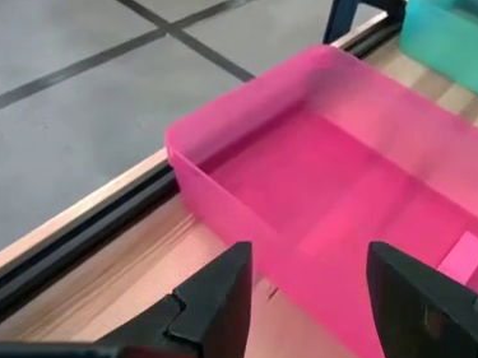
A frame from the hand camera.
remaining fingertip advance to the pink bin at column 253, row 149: 25.2 cm
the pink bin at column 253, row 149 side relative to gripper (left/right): left
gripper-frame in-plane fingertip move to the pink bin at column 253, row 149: left: 3.4 cm; down: 3.3 cm
